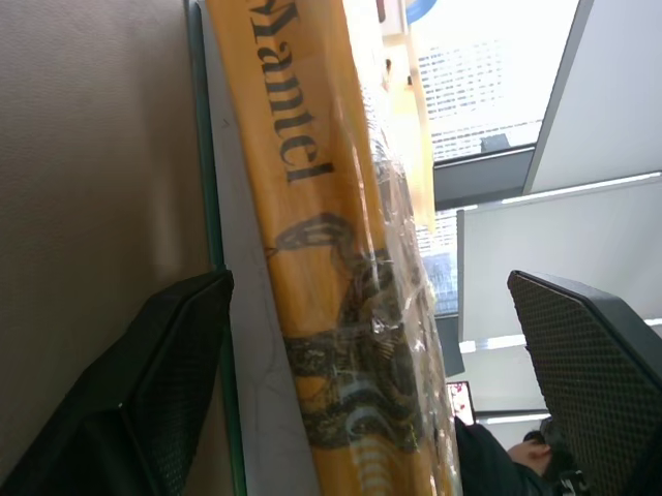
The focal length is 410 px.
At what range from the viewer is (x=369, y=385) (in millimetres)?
73

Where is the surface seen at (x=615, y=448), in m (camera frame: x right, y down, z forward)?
(0.046, 0.032, 0.065)

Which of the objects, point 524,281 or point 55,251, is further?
point 524,281

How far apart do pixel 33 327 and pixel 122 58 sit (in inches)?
2.60

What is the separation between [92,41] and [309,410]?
9.0cm

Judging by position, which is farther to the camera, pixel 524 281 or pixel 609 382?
pixel 524 281

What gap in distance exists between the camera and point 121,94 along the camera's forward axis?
0.304 ft

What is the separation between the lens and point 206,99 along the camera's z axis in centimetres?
12.9

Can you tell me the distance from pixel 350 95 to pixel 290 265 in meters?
0.03

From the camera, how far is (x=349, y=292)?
0.240 ft

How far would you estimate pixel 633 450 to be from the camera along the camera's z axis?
6.1 centimetres

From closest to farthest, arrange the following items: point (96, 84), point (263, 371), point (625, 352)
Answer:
1. point (625, 352)
2. point (96, 84)
3. point (263, 371)

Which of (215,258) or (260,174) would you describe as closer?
(260,174)

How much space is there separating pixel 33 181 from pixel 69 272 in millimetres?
17

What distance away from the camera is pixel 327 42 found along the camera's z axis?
73mm

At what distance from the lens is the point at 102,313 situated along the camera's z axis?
2.92 inches

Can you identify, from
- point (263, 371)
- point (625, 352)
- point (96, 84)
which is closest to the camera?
point (625, 352)

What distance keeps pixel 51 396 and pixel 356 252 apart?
0.180ft

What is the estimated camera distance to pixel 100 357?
6.8cm

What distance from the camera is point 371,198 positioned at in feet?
0.24

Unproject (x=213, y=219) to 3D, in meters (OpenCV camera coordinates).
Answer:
(-0.035, -0.009, 0.121)

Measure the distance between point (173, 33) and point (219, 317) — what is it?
0.09m

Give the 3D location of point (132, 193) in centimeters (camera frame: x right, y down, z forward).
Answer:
(-4.4, -1.3, 9.0)
